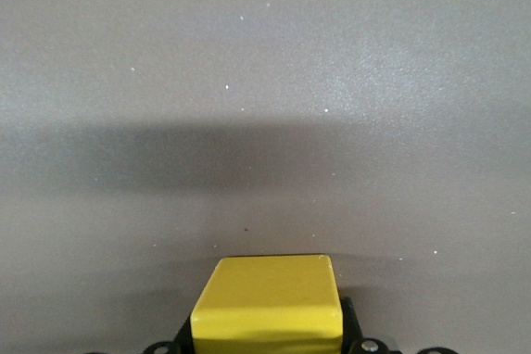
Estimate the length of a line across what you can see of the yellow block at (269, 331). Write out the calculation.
Physical size ≈ 4.9 cm
Endpoints: (192, 331), (341, 331)
Apparent size = 341 - 192 = 149 px
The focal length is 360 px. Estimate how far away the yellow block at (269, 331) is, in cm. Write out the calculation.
Distance from the camera = focal length · physical size / apparent size = 360 · 4.9 / 149 = 11.8 cm
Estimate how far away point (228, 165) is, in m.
0.154
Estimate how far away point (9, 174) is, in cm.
15.4
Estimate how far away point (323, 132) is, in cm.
15.1
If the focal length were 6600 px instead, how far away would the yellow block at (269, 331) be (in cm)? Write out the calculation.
Distance from the camera = focal length · physical size / apparent size = 6600 · 4.9 / 149 = 217.0 cm
